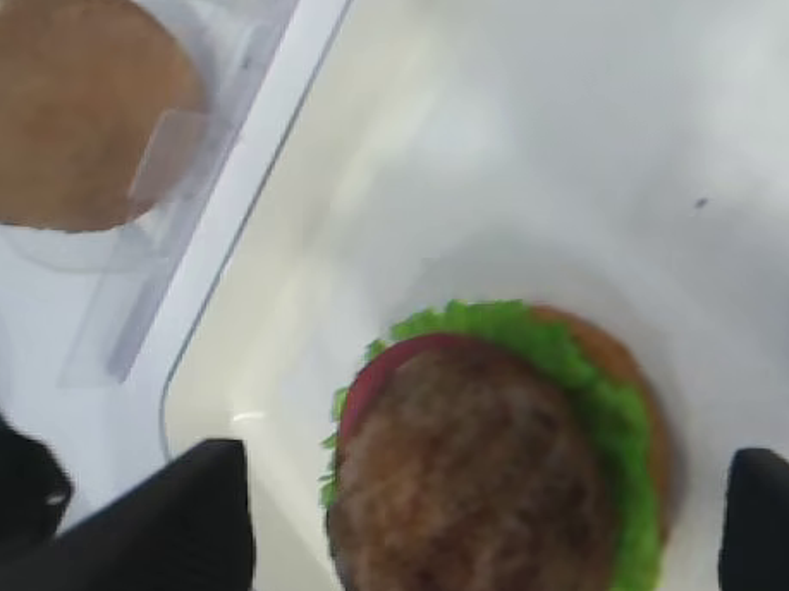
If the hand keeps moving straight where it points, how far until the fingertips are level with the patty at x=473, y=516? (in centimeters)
7.1 cm
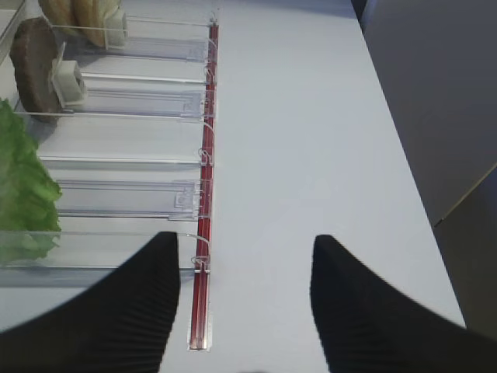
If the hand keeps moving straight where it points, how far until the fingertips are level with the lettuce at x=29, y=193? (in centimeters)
12.4 cm
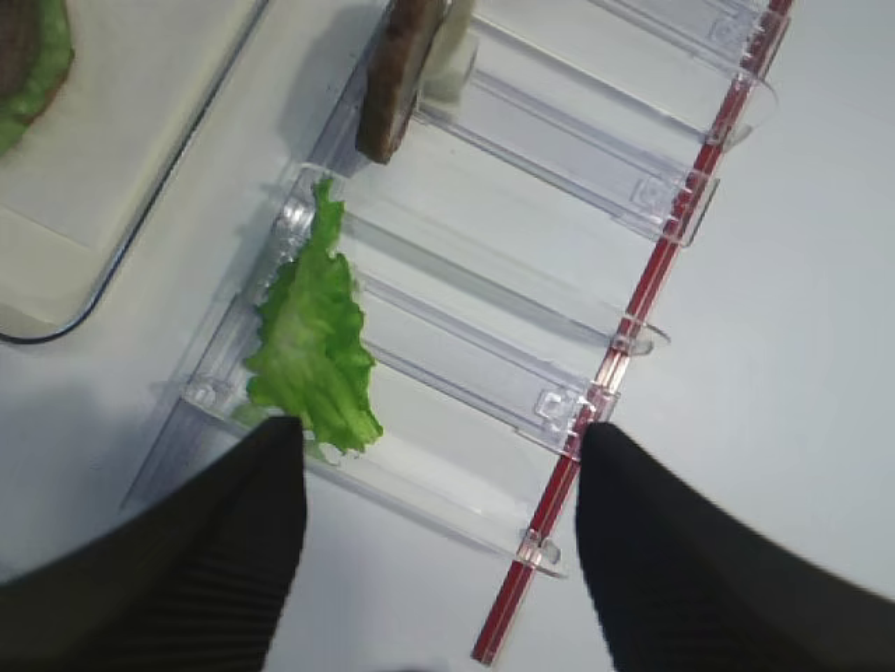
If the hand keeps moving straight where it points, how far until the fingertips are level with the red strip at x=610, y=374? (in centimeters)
19.7 cm
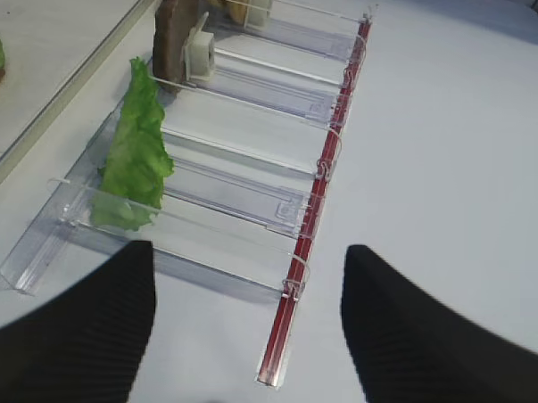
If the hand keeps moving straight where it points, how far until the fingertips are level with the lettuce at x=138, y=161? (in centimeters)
15.2 cm
